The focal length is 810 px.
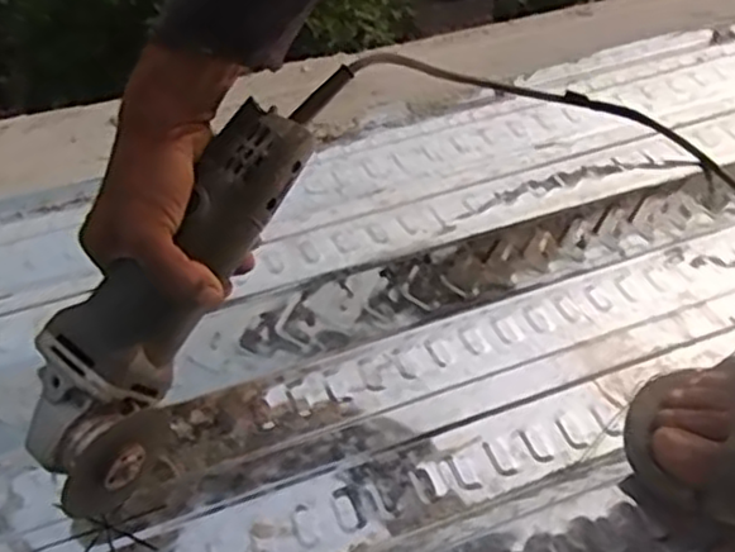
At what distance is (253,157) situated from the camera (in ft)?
1.55

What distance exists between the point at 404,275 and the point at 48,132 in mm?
411

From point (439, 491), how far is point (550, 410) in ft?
0.32

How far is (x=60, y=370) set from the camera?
458 millimetres

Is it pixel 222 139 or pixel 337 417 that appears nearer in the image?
pixel 222 139

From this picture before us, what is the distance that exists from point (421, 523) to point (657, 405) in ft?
0.51

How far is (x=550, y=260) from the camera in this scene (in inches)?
24.63

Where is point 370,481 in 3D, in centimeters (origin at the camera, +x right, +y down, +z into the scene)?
(0.2, 12.9, 51.0)

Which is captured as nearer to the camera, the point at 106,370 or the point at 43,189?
the point at 106,370

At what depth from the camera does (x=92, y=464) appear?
0.45 m

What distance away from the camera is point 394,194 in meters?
0.63

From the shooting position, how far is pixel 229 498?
19.71 inches

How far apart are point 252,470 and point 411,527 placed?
0.11m

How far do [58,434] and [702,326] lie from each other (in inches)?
17.41

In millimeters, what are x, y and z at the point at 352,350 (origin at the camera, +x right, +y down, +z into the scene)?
(-11, 53, 580)

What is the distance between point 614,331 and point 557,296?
0.168ft

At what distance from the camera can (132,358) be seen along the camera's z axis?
45.5cm

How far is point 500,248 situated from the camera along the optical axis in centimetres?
60.2

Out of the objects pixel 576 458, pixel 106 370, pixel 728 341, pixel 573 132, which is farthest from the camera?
pixel 573 132

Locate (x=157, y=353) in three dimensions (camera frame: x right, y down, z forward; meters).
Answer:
(-0.122, 0.045, 0.471)

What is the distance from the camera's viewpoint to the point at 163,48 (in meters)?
0.43

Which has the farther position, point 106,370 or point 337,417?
point 337,417

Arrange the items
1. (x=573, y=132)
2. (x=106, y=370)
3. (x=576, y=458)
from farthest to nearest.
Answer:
(x=573, y=132) → (x=576, y=458) → (x=106, y=370)
